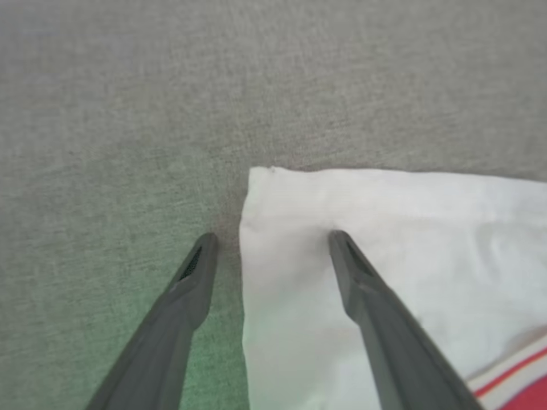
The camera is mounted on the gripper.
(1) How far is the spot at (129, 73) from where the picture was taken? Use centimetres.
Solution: roughly 13.9 centimetres
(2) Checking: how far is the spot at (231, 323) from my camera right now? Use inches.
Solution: roughly 5.2 inches
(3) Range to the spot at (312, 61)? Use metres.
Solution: roughly 0.142 metres
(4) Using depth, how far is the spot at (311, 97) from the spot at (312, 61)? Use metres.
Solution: roughly 0.020 metres
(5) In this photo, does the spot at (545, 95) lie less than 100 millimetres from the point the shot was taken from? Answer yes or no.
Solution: no
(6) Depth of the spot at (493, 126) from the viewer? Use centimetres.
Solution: roughly 14.2 centimetres
